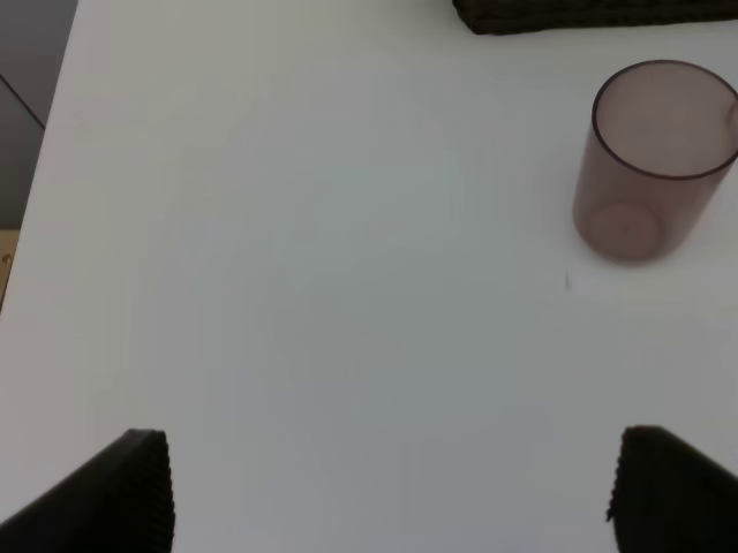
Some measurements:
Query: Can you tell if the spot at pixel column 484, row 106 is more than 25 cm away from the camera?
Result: yes
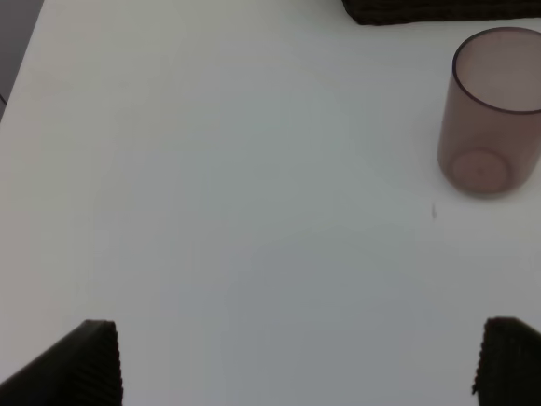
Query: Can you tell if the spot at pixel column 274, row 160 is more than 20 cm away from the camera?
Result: yes
